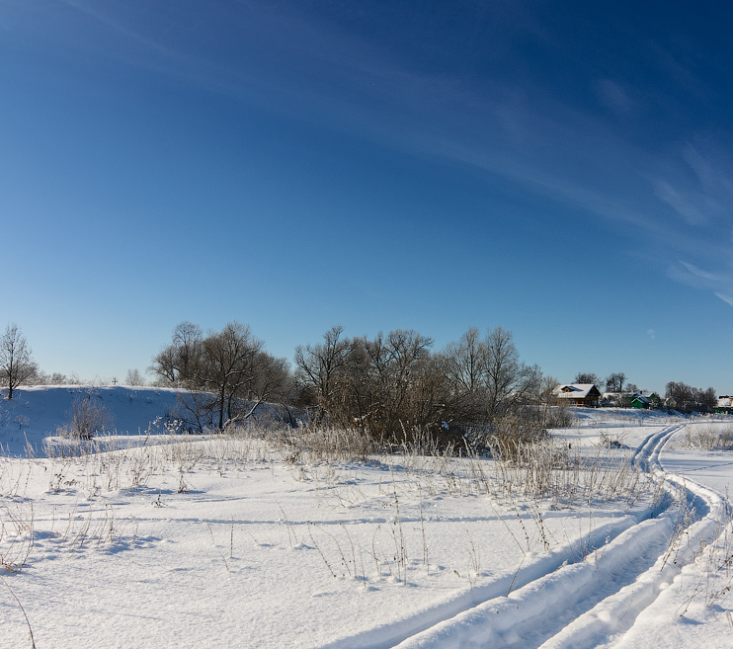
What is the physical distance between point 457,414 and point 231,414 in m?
30.1

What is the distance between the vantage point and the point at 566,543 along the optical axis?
16.4 feet

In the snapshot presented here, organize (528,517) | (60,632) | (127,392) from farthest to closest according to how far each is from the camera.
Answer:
1. (127,392)
2. (528,517)
3. (60,632)

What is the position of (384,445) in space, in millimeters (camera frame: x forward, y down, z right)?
(12470, 3120, 508)

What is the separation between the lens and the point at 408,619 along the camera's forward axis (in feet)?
10.6

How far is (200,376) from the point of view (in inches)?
1939

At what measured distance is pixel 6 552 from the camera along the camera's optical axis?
4.54m

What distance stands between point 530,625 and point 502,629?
0.30 metres

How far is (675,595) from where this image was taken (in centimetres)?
368

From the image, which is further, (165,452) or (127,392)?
(127,392)

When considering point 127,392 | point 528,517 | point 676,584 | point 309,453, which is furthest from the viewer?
point 127,392

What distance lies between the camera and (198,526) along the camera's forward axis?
5532 mm

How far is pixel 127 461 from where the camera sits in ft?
32.3

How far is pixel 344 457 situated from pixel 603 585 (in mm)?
6752

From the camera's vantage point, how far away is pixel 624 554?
4.84 metres

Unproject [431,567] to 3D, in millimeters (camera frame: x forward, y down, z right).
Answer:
(4302, 2203, 590)

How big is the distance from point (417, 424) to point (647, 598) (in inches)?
360

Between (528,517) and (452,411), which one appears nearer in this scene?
(528,517)

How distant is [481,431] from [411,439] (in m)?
2.61

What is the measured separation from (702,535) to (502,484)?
9.44ft

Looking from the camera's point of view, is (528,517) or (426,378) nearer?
(528,517)

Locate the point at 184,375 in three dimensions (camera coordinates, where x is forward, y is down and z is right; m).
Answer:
(57.77, 6.15, -19.80)

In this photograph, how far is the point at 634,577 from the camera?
4271 millimetres
